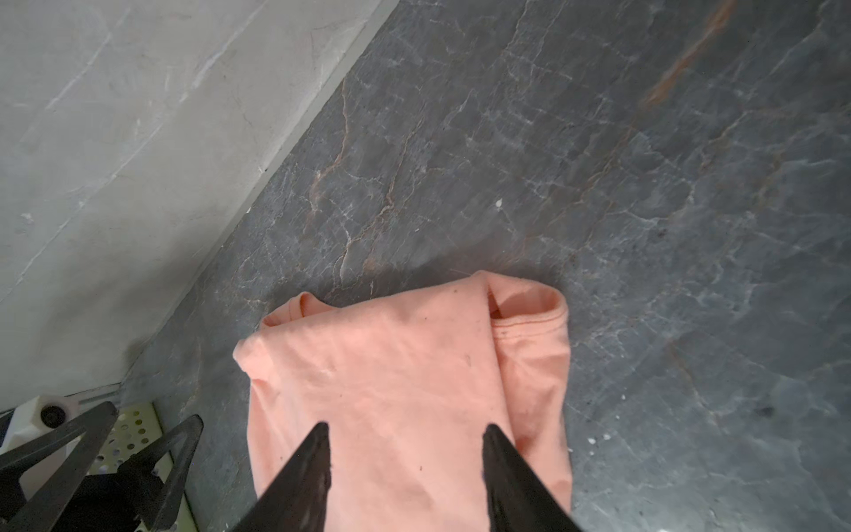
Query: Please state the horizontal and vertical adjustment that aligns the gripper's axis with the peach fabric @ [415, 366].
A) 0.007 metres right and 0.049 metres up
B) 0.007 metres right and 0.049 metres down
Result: B)
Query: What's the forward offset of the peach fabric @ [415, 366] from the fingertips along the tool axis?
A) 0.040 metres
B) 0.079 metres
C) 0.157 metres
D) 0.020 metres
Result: B)
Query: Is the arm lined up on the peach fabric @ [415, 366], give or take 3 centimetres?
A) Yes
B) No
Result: B)
